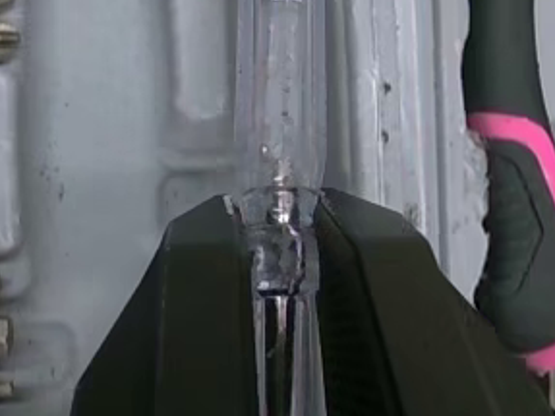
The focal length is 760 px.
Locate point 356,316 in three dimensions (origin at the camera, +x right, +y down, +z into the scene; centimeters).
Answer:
(0.7, 1.0, 7.4)

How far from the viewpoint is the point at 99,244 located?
125 mm

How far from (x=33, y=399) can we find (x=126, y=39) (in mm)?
60

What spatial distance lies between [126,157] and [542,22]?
80 mm

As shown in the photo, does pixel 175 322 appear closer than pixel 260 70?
Yes

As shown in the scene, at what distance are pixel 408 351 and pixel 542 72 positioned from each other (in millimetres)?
91

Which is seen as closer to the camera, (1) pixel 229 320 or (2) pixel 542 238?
(1) pixel 229 320

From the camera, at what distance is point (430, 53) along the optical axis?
0.124 m

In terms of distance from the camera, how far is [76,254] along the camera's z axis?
124mm

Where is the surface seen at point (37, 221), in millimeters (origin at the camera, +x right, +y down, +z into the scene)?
(-40, 2, 122)

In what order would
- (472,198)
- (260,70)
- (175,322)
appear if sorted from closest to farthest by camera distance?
(175,322) < (260,70) < (472,198)

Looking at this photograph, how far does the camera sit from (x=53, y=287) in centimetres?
12.3

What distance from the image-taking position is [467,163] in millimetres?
126

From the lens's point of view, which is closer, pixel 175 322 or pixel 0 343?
pixel 175 322

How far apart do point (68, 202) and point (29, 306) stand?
0.059 ft

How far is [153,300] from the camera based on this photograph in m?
0.074

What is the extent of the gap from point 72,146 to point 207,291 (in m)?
0.061

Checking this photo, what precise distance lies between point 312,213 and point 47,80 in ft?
0.177

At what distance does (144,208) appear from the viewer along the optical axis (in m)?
0.127

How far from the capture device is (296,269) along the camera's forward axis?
0.098 m

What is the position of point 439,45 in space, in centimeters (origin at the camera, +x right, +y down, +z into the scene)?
(2.6, -2.6, 12.3)

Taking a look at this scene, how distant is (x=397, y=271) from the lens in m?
0.075

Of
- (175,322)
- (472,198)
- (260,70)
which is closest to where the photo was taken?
(175,322)
